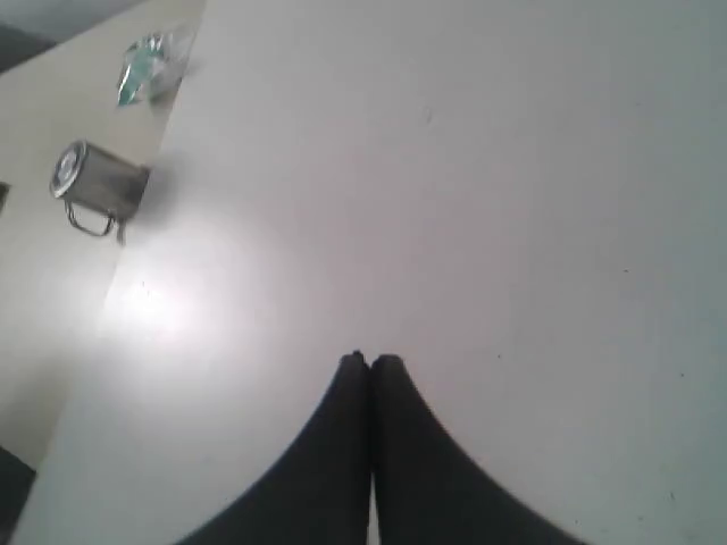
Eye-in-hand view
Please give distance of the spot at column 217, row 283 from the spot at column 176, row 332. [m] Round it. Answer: Estimated: 0.06 metres.
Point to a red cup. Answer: I don't see any red cup in this image.
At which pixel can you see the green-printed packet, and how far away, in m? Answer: column 148, row 63, 0.71 metres
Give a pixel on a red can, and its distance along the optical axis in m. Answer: I can't find the red can in this picture.
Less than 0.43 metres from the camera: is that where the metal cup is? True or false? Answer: false
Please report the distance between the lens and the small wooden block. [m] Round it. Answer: I can't see the small wooden block here.
